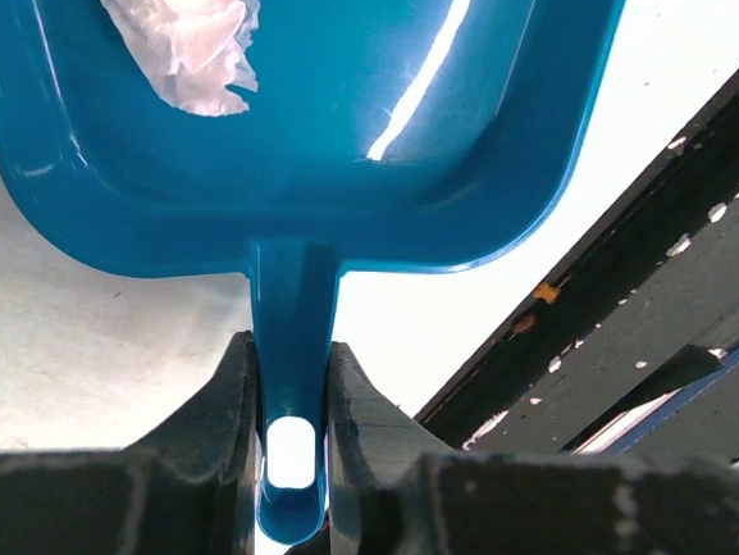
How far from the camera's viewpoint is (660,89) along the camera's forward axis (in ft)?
0.481

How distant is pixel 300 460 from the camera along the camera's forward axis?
4.71 inches

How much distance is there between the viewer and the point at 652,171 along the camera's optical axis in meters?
0.171

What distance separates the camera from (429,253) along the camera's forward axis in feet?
0.429

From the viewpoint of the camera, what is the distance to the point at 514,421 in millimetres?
212

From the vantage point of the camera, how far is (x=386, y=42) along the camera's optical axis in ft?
0.402

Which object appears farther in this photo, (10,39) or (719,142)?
(719,142)

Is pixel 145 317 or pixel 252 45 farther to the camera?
pixel 145 317

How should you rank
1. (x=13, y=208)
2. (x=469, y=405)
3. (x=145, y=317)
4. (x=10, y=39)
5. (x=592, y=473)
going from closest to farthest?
(x=592, y=473)
(x=10, y=39)
(x=13, y=208)
(x=145, y=317)
(x=469, y=405)

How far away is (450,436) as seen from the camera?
218mm

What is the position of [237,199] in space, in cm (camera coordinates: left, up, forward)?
(3.3, 1.9, 13.4)

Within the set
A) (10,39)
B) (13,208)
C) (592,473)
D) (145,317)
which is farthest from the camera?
(145,317)

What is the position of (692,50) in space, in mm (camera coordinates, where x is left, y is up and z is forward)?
(-77, 55, 142)

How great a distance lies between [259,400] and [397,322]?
0.240 ft

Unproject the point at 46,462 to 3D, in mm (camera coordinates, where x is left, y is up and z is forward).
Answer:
(20, -12, 32)

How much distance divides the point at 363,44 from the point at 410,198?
0.039 m

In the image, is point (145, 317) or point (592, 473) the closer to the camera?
point (592, 473)

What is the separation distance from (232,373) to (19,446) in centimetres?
11.5

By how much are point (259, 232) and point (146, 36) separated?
0.161ft

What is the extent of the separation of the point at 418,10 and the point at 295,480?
0.105 metres

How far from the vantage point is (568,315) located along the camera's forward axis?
0.195 m

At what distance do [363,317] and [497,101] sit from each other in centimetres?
7.2

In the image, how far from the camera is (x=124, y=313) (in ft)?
0.493
